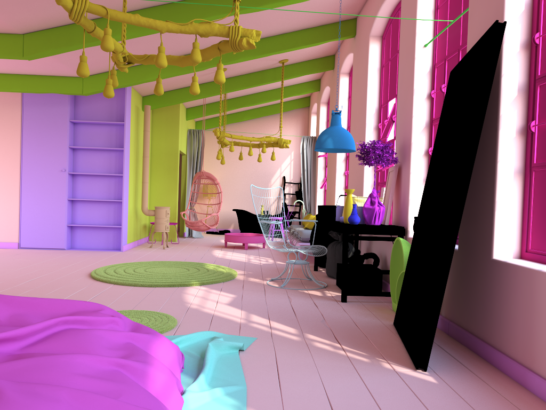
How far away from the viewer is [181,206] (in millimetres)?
12157

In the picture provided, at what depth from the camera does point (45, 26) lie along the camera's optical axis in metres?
5.64

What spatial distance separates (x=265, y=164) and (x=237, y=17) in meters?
10.2

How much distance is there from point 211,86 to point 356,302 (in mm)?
6377

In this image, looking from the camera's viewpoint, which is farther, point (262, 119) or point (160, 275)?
point (262, 119)

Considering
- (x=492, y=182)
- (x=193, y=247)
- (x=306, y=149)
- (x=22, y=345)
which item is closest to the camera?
(x=22, y=345)

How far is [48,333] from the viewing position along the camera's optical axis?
2214mm

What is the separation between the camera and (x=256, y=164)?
14.1 m

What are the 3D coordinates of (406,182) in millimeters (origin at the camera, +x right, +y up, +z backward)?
(1441, 298, -5101)

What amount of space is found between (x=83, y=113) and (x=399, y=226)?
6360 millimetres

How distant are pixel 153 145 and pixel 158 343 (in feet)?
28.5

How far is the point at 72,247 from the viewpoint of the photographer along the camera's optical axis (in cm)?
879

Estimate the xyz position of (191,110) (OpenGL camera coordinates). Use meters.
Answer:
(-2.03, 2.50, -11.81)

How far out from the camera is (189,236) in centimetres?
1210

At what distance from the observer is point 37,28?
562cm

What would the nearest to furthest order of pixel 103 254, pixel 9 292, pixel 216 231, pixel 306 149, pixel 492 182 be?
1. pixel 492 182
2. pixel 9 292
3. pixel 103 254
4. pixel 306 149
5. pixel 216 231

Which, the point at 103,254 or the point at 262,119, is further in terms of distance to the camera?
the point at 262,119

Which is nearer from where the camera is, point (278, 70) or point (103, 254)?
point (103, 254)

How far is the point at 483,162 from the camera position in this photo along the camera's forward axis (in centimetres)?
343

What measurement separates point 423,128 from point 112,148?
5736 mm

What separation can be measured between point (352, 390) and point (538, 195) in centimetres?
177

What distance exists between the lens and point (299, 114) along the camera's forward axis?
1414 cm

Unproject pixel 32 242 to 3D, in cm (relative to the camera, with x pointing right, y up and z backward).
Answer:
(-432, -58, -850)
